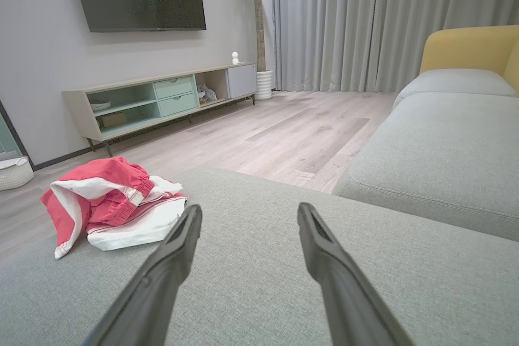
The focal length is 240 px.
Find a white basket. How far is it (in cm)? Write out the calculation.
Location: (3, 174)
Endpoints: (0, 161), (6, 190)
Apparent size = √((6 - 0)² + (190 - 161)²) = 30 px
Real size ≈ 19.9 cm
Distance = focal length · real size / apparent size = 240 · 19.9 / 30 = 159.2 cm
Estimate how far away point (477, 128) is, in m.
0.653
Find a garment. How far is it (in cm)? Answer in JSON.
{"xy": [106, 206], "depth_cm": 37.6}
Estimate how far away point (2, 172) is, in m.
1.491
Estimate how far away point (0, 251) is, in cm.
98.7
